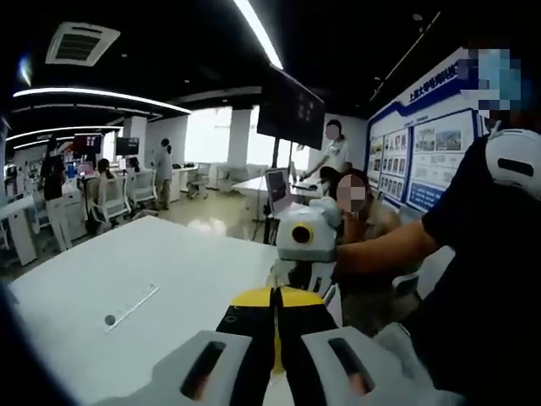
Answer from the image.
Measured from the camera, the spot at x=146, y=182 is 2.49 metres away.
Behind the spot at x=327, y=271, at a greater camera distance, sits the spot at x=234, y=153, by 4.78 metres.
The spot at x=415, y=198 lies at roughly 1.71 metres from the camera.
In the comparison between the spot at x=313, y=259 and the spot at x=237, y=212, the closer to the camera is the spot at x=313, y=259.
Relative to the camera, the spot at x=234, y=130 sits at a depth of 4.87 metres.
